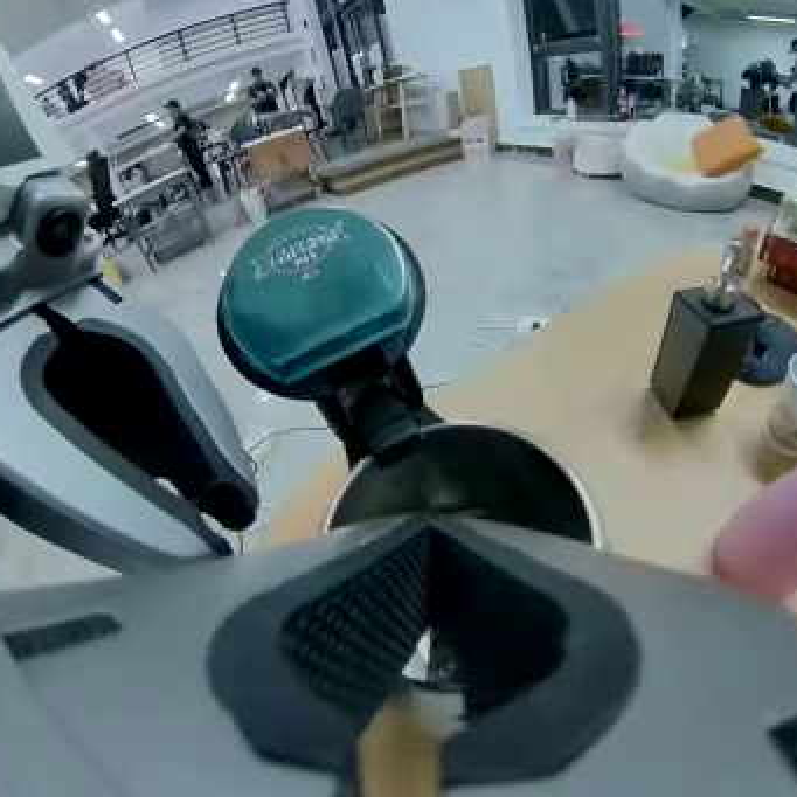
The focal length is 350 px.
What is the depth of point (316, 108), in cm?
415.0
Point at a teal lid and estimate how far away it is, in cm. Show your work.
Position in the image: (321, 286)
Edge pixels: (220, 325), (409, 262)
Span in pixels = sqrt((409 - 220)**2 + (325 - 262)**2) = 199 px
Actual span ~ 8.2 cm
Depth = focal length * actual span / span in pixels = 350 * 8.2 / 199 = 14.4 cm
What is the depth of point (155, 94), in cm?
338.9
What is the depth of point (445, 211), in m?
2.378
